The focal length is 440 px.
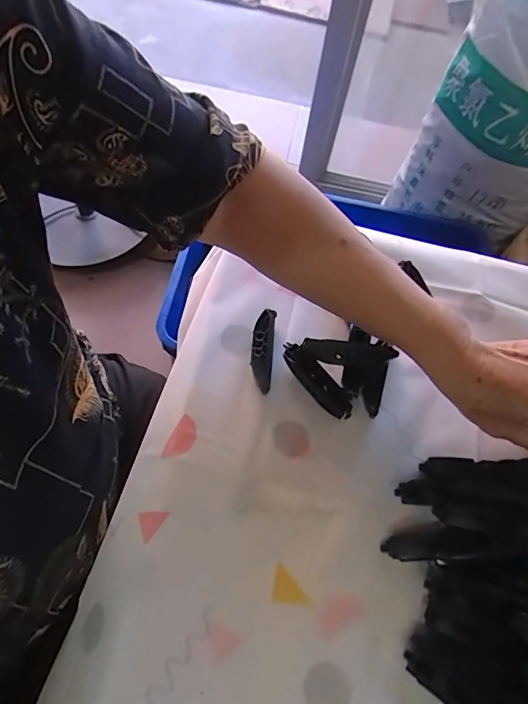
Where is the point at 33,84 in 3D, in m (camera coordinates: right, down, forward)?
(-0.111, -0.129, 0.213)

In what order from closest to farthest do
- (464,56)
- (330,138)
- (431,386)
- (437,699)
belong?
(437,699) < (431,386) < (464,56) < (330,138)

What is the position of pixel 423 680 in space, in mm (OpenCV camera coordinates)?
(108, 221, 297)

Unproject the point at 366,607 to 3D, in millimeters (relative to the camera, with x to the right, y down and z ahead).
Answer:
(74, 185, 319)

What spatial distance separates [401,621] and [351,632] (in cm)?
3.8

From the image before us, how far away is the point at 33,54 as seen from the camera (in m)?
0.206

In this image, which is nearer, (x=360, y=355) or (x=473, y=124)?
(x=360, y=355)

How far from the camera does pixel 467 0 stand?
62.89 inches

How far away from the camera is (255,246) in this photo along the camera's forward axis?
1.130 feet

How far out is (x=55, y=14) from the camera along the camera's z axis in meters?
0.210

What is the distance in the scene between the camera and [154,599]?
0.309m

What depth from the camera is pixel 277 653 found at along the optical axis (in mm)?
302

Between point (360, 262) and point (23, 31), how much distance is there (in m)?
0.230

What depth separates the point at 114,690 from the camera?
0.287 meters

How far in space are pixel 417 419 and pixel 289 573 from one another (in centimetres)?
16.8

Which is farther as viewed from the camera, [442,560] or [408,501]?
[408,501]

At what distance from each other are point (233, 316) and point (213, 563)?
209mm

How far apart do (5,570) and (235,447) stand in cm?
17.4

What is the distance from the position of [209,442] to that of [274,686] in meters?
0.171

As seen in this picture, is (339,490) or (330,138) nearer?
(339,490)

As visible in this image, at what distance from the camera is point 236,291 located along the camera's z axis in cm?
42.3

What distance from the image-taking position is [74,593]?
395 millimetres

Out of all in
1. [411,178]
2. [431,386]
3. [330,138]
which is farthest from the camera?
[330,138]
